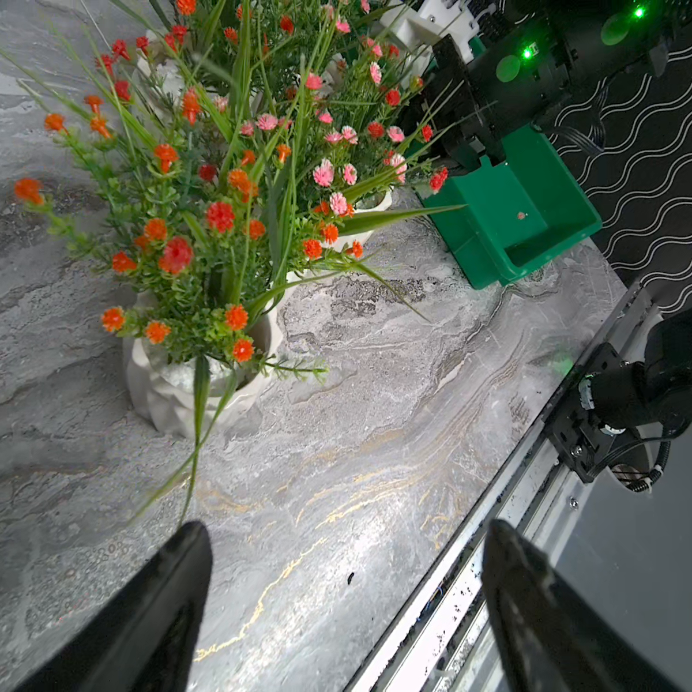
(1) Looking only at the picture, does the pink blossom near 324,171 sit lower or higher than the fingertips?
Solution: higher
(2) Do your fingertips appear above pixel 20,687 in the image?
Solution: yes
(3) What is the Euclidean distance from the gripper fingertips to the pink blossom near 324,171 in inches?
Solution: 6.2
